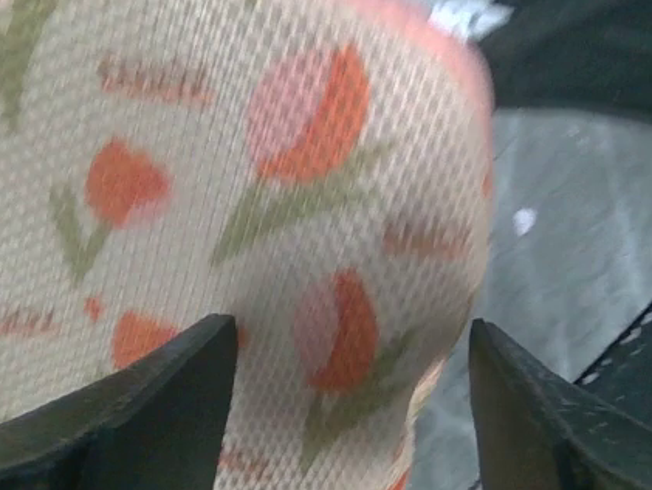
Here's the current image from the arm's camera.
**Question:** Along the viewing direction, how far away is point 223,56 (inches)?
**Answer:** 5.1 inches.

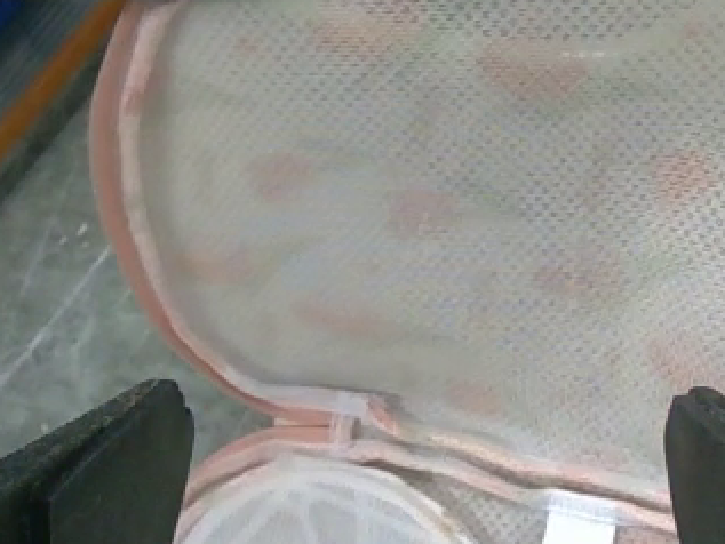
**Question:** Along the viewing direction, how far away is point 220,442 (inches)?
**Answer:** 16.5 inches.

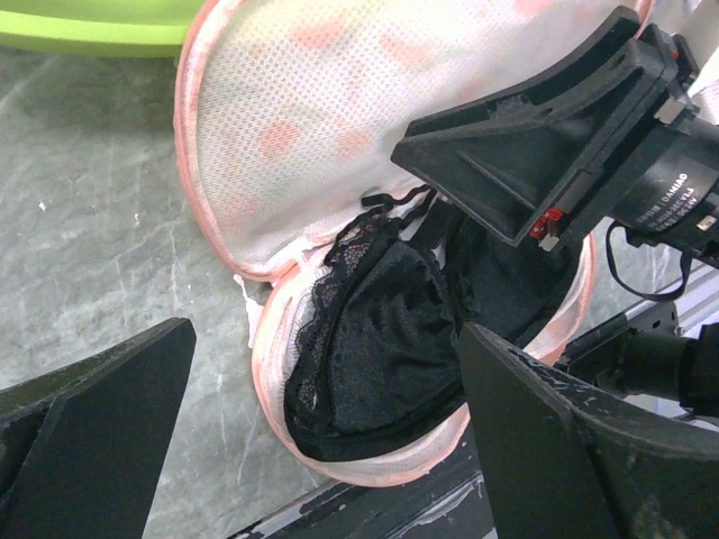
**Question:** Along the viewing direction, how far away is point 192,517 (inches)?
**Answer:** 11.5 inches.

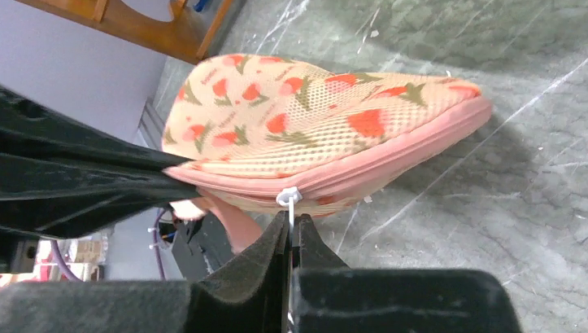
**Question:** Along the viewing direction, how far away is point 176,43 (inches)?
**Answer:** 20.9 inches.

